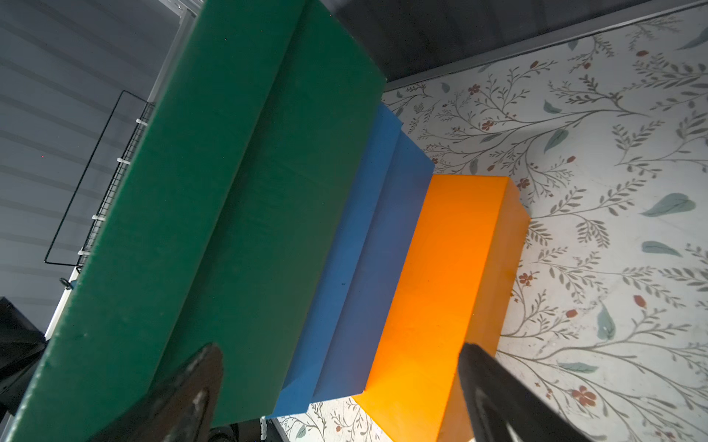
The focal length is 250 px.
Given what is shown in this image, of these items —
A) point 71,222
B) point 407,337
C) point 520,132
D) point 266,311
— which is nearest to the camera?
point 266,311

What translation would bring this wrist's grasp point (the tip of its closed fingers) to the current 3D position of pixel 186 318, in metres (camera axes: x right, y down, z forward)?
(-0.082, -0.001, 0.034)

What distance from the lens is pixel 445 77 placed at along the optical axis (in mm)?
467

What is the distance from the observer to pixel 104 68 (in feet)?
1.68

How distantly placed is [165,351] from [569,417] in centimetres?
34.4

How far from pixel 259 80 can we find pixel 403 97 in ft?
1.52

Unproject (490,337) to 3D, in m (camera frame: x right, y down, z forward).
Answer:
(0.156, 0.119, 0.263)

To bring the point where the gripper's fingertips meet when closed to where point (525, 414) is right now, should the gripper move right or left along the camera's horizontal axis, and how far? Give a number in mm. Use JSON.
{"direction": "right", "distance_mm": 50}

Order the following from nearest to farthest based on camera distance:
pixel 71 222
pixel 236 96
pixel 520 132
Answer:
pixel 236 96, pixel 520 132, pixel 71 222

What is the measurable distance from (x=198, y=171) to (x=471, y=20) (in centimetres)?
49.4

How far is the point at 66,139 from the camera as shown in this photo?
49.4 centimetres

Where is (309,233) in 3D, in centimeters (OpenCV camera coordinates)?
(-2.4, 1.0, 17.3)

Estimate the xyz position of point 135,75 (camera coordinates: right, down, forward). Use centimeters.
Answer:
(-45.8, -29.1, 54.6)

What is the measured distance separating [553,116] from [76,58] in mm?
834

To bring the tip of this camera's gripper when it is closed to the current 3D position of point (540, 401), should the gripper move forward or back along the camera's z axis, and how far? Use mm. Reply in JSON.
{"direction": "back", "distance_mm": 26}

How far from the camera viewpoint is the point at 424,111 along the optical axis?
48.1 cm

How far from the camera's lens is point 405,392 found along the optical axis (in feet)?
0.77

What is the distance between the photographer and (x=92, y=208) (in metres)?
0.53

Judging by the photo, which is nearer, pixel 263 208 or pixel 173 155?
pixel 173 155

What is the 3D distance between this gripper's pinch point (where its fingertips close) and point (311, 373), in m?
0.13

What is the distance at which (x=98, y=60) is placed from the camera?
506 millimetres

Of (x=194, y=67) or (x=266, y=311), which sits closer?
(x=194, y=67)

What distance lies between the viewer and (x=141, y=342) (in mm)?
115

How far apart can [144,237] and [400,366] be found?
236 mm

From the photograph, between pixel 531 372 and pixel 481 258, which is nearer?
pixel 481 258

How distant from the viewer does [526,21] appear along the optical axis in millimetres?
382

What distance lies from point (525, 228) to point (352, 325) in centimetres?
22.9
